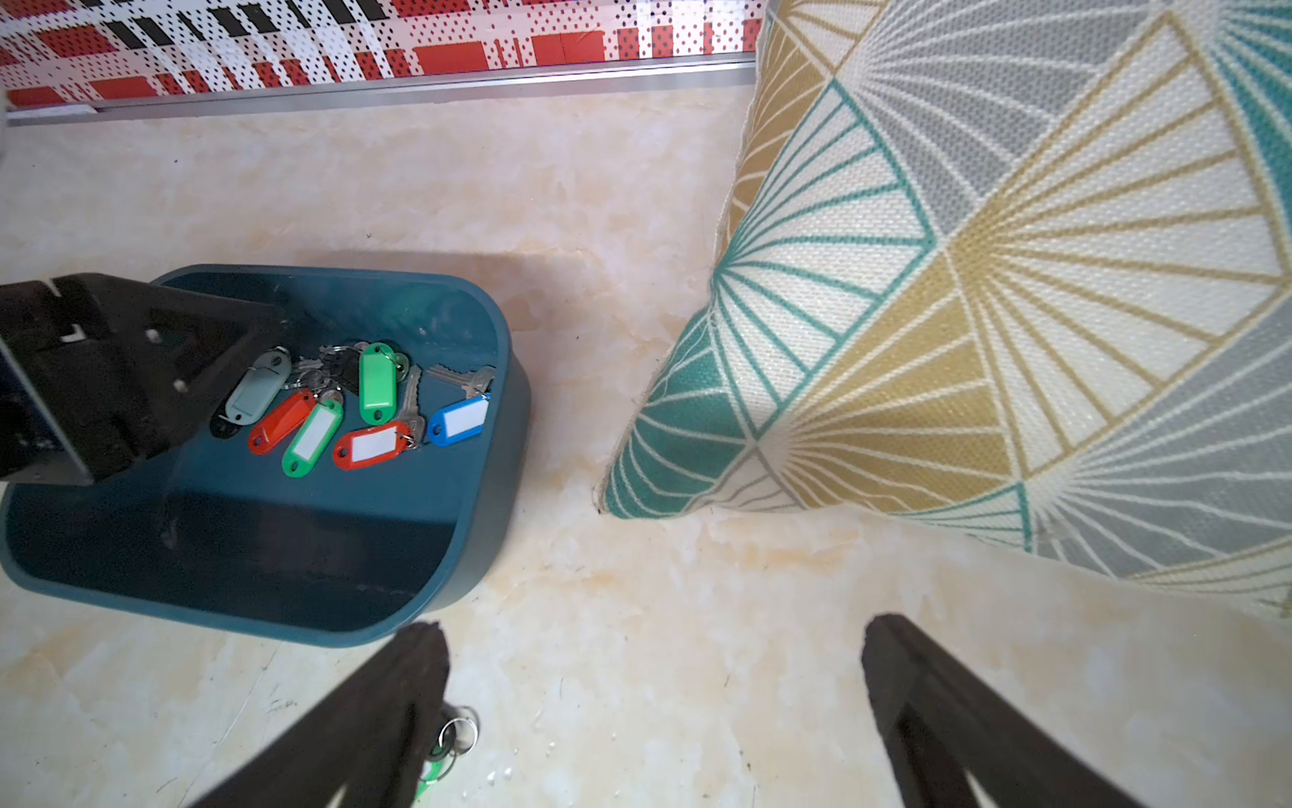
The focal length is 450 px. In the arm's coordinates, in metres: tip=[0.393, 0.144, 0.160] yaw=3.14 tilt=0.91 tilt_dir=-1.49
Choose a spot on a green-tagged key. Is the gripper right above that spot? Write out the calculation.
Green-tagged key: at (452, 735)
Spot straight below the gripper: (684, 639)
Offset right in the image ≈ -0.114 m
Offset up in the image ≈ -0.040 m
Image right, in the arm's axes = (cos(yaw), sin(yaw)) = (cos(3.14), sin(3.14)) = (-1.000, 0.002)
Image up, in the arm's axes = (-sin(yaw), cos(yaw)) = (-0.002, -1.000)
Move = offset right * image right + offset up * image up = -0.114 * (-1.000, 0.002) + (-0.040) * (-0.002, -1.000) = (0.114, 0.040) m
New position = tip + move = (0.393, 0.144) + (0.114, 0.040) = (0.507, 0.184) m
Distance to move = sqrt(0.114^2 + 0.040^2) = 0.121 m
Lined up (within 0.02 m)? 0.121 >= 0.02, so no
